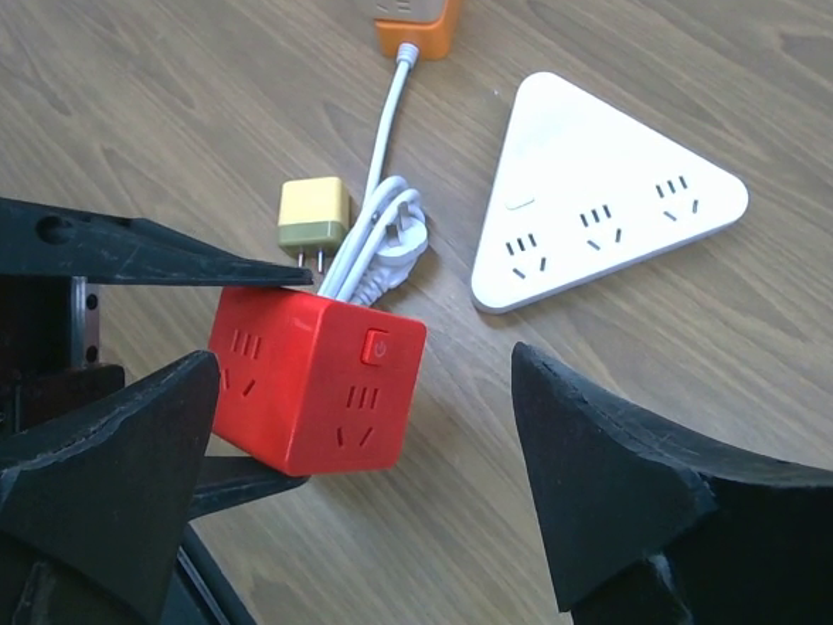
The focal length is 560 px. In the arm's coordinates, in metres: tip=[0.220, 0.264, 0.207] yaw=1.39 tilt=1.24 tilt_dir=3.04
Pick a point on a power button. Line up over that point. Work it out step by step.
Power button: at (374, 355)
Where the gripper would land: (415, 405)
Offset right in the image ≈ -0.010 m
Offset up in the image ≈ 0.013 m
Image right, in the arm's axes = (cos(yaw), sin(yaw)) = (cos(1.39), sin(1.39)) = (0.180, 0.984)
Image up, in the arm's axes = (-sin(yaw), cos(yaw)) = (-0.984, 0.180)
Move = offset right × image right + offset up × image up = -0.010 × (0.180, 0.984) + 0.013 × (-0.984, 0.180) = (-0.015, -0.007) m
Target = tip + move = (0.220, 0.264) + (-0.015, -0.007) = (0.205, 0.257) m
Distance to move = √((-0.015)² + (-0.007)²) = 0.017 m
Lined up already (within 0.02 m)? 0.017 < 0.02, so yes
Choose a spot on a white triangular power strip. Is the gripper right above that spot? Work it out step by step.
White triangular power strip: at (595, 193)
Where the gripper would land: (415, 405)
Offset right in the image ≈ 0.089 m
Offset up in the image ≈ 0.117 m
Image right, in the arm's axes = (cos(yaw), sin(yaw)) = (cos(1.39), sin(1.39)) = (0.180, 0.984)
Image up, in the arm's axes = (-sin(yaw), cos(yaw)) = (-0.984, 0.180)
Move = offset right × image right + offset up × image up = 0.089 × (0.180, 0.984) + 0.117 × (-0.984, 0.180) = (-0.099, 0.109) m
Target = tip + move = (0.220, 0.264) + (-0.099, 0.109) = (0.121, 0.373) m
Distance to move = √((-0.099)² + 0.109²) = 0.147 m
Lined up (within 0.02 m)? 0.147 ≥ 0.02, so no
